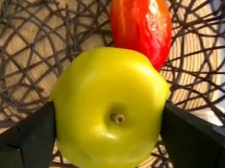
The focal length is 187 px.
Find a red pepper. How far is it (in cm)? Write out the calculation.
Position in the image: (141, 16)
Edges: (110, 24), (170, 24)
Apparent size = 170 - 110 = 60 px
Actual size ~ 6.2 cm
Distance = focal length * actual size / apparent size = 187 * 6.2 / 60 = 19.3 cm
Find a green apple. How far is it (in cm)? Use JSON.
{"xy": [110, 109], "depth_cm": 9.7}
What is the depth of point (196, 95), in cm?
19.5
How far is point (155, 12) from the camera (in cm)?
18.2
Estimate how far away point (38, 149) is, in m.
0.074
